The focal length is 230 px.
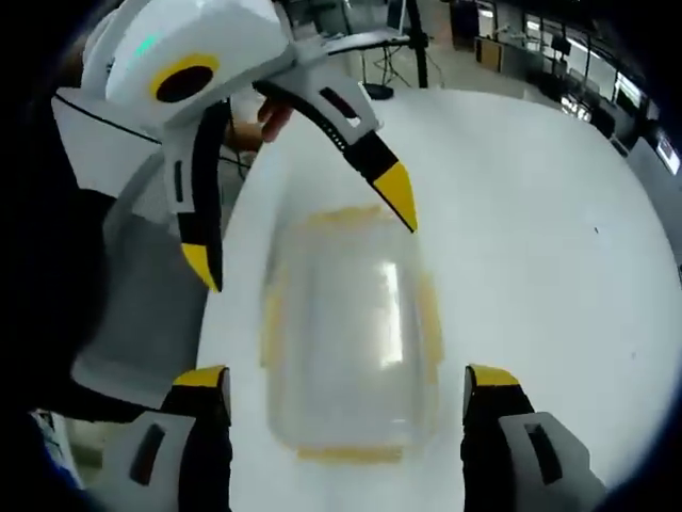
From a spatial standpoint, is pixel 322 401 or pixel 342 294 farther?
pixel 342 294

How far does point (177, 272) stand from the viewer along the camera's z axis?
253 mm

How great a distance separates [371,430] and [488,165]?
1.232 feet

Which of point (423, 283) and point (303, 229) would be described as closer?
point (423, 283)

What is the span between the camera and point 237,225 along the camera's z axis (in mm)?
315

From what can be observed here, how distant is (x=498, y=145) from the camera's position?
293 millimetres

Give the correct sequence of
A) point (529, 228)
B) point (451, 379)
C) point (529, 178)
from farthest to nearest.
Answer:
1. point (529, 178)
2. point (529, 228)
3. point (451, 379)

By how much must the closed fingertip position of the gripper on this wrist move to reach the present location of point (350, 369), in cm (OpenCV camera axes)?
(-0.5, 4.4, 6.6)

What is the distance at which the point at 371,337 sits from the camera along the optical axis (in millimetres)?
204

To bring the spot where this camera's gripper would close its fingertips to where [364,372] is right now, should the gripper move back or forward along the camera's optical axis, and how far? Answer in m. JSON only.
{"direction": "forward", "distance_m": 0.062}

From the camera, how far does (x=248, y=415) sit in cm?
18.6

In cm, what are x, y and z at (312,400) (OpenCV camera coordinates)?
(-2.9, 13.2, 18.5)

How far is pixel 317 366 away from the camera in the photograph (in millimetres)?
201

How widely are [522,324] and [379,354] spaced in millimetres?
151

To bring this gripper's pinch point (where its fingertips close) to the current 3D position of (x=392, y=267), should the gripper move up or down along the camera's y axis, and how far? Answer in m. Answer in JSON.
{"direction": "up", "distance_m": 0.050}

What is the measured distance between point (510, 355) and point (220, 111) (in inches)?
11.66

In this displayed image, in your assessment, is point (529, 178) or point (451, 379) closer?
point (451, 379)

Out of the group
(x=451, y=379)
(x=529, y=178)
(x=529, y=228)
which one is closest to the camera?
(x=451, y=379)

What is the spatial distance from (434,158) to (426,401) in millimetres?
318

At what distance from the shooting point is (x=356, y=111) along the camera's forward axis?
0.094m

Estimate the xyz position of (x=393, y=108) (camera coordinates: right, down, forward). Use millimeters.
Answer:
(109, -336, 401)

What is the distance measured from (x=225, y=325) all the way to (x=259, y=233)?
0.133 m

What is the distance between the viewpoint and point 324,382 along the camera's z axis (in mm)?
192

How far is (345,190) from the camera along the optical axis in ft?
0.976

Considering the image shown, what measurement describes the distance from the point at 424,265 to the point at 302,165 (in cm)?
25.6

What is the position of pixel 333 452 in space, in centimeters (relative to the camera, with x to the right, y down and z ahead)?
(-1.0, 17.8, 15.6)

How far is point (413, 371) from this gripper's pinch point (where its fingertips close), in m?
0.085
